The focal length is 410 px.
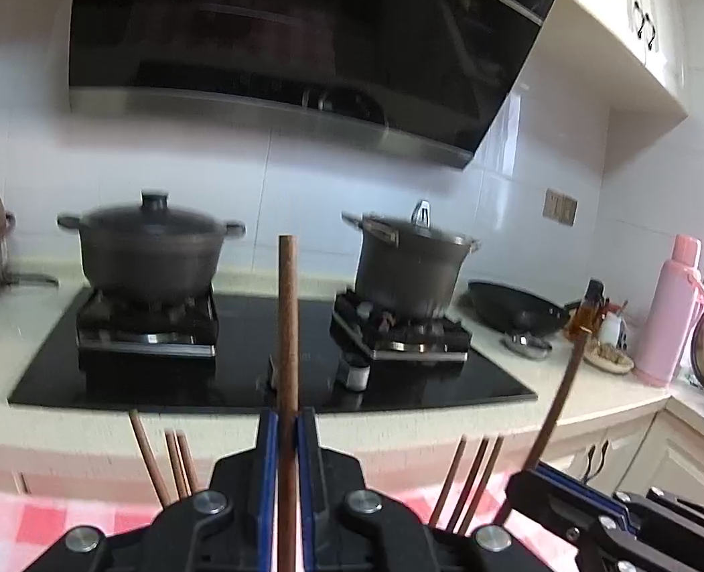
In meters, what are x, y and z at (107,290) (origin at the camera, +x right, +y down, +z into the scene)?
(-0.349, 0.001, 0.522)

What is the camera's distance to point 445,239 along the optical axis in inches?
26.80

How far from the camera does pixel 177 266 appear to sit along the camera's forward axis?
0.536m

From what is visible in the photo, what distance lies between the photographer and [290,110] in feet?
2.527

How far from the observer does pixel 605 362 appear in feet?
2.877

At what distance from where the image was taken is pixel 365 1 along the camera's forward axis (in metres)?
0.629

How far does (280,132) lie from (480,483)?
83.5 cm

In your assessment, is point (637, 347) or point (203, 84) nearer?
point (203, 84)

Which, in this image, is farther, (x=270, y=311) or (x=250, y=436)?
(x=270, y=311)

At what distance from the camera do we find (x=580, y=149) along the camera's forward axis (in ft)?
4.093

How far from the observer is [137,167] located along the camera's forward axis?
2.559 ft

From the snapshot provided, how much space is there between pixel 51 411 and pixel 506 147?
4.056ft

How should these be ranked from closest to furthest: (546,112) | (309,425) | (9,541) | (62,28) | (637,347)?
1. (309,425)
2. (9,541)
3. (62,28)
4. (637,347)
5. (546,112)

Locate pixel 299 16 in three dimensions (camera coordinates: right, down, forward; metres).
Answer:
(-0.074, -0.487, 0.627)

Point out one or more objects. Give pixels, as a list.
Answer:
- upright spoon handle (287, 349)

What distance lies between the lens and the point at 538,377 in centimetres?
76.0

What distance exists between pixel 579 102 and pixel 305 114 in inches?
40.78

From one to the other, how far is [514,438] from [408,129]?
2.151 feet
